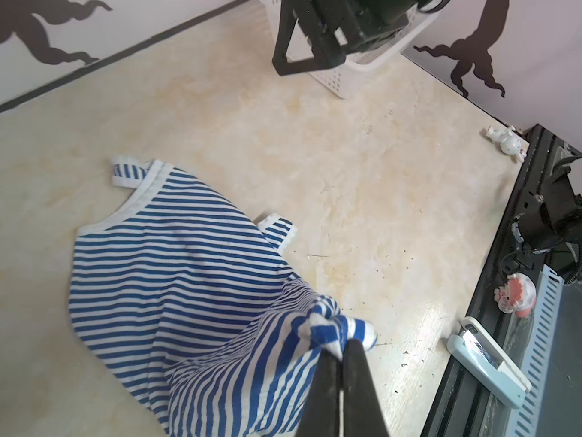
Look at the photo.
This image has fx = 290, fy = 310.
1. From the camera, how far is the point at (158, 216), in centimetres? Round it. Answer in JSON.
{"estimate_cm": 43}
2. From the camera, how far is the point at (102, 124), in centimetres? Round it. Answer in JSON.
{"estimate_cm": 49}
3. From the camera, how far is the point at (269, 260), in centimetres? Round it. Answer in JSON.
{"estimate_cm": 41}
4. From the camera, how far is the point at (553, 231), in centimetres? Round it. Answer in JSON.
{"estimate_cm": 38}
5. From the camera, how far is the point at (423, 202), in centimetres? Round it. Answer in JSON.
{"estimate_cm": 48}
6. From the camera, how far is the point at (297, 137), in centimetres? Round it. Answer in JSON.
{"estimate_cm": 51}
